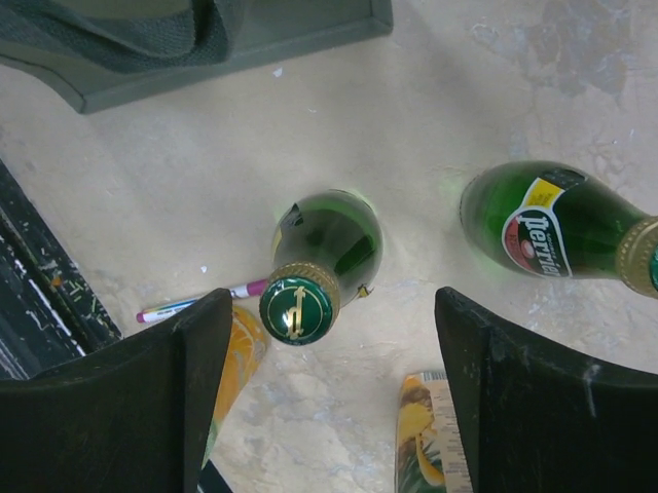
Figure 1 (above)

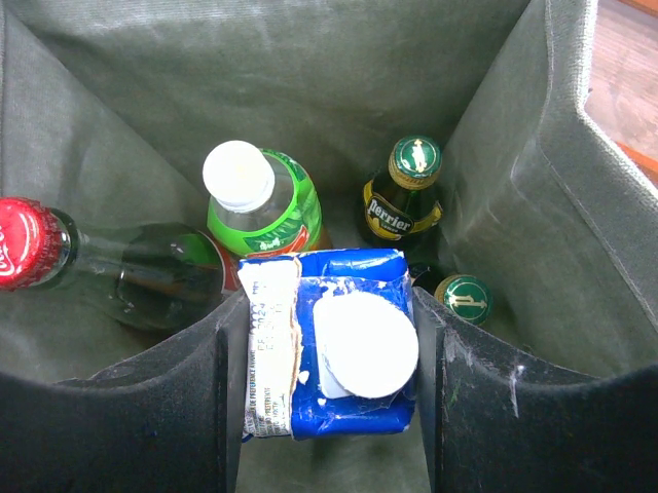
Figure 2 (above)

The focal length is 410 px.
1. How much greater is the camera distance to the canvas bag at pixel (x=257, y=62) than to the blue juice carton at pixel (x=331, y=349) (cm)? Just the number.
8.2
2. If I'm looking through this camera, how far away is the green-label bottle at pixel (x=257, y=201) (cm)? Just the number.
18.9
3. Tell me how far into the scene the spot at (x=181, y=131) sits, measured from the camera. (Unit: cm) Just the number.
24.6
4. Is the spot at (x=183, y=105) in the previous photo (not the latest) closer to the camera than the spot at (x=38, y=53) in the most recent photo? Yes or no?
No
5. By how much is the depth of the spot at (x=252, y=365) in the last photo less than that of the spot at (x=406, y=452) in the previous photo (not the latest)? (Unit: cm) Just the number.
12.2
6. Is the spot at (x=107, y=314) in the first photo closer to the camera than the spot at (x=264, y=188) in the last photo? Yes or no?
No
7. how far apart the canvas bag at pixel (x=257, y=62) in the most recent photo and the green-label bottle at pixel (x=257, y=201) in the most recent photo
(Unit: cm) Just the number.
7.2
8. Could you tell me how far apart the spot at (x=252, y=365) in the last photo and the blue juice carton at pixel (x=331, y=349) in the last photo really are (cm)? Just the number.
2.7
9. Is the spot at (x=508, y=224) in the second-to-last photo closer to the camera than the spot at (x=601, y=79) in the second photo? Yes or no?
Yes
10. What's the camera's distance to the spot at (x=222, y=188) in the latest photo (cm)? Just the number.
18.3
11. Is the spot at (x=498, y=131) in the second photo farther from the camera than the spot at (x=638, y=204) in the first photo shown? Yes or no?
No
